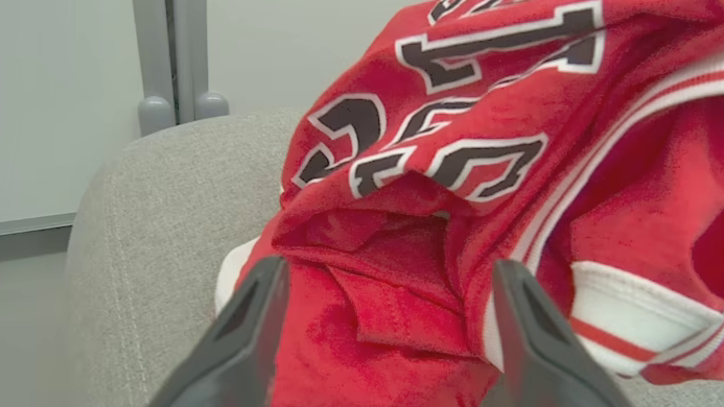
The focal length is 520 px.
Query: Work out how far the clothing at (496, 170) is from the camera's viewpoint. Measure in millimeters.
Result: about 137mm
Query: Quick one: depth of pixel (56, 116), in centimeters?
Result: about 61cm
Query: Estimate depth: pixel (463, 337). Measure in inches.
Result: about 7in
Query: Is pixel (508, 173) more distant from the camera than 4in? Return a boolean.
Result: true
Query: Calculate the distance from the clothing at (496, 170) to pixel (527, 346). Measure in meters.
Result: about 0.06m
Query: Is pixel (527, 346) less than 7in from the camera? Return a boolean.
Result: true
